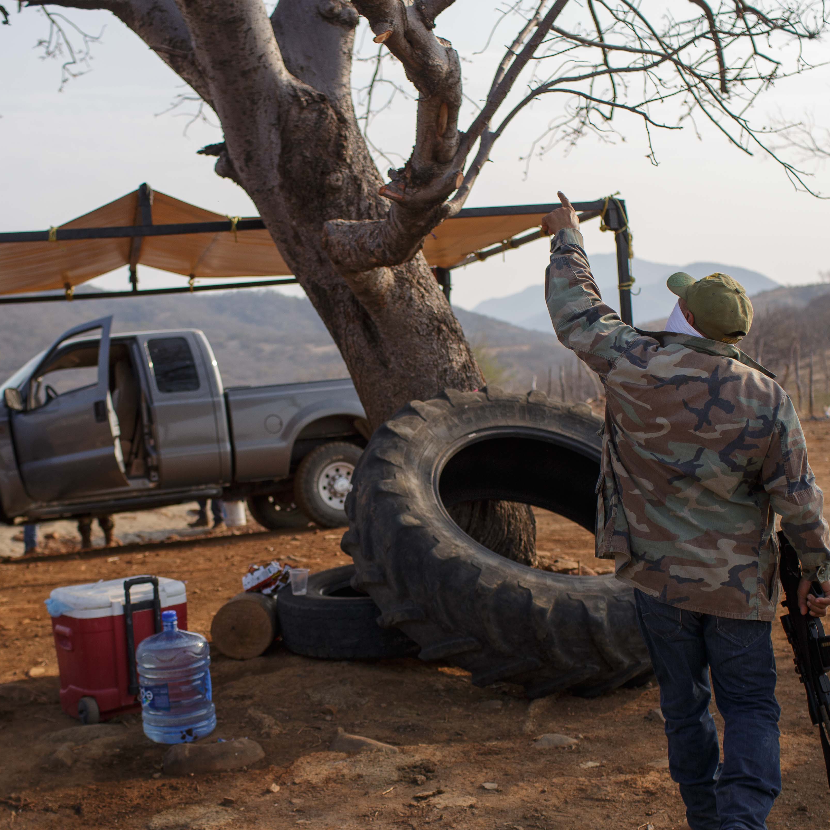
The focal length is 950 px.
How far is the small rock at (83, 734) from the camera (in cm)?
411.3
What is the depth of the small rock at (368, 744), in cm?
378.7
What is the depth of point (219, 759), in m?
3.693
